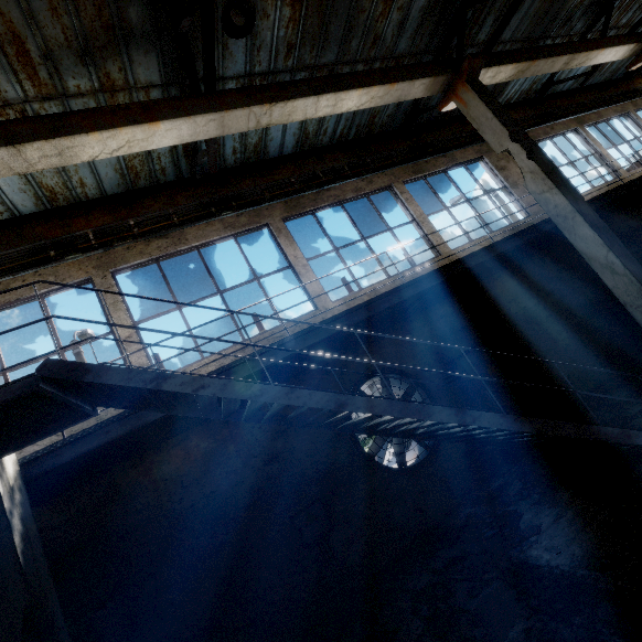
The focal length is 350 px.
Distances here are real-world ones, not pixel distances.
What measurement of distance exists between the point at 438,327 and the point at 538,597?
5719mm

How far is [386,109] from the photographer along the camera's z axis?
1045 cm

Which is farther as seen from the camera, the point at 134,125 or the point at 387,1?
the point at 387,1

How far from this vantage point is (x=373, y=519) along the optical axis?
6.77m

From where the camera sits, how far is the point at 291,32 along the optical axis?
701 cm

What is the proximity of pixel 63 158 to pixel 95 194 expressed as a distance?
315 cm

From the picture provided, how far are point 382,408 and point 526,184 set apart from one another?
23.2ft

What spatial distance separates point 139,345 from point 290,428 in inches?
134

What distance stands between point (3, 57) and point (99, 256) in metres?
3.40

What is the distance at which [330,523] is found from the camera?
6487mm

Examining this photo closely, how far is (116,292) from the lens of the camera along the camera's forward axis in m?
2.74

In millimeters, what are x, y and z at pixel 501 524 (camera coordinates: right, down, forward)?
(2873, 3255, 5709)

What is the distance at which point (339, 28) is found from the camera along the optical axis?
24.5ft

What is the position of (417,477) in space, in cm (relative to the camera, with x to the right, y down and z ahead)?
(197, 320, 729)

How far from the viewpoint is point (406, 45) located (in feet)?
28.8

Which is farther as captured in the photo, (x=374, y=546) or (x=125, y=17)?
(x=374, y=546)

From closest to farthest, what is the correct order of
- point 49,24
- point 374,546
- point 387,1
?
point 49,24
point 374,546
point 387,1

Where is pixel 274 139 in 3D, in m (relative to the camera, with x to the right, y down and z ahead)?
(-1.24, -4.73, 9.17)

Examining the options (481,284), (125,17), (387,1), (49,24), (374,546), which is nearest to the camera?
(49,24)

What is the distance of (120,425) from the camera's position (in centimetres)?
421

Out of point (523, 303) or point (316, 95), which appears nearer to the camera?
point (316, 95)

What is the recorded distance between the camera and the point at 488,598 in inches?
171

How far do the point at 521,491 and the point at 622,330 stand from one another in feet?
22.7
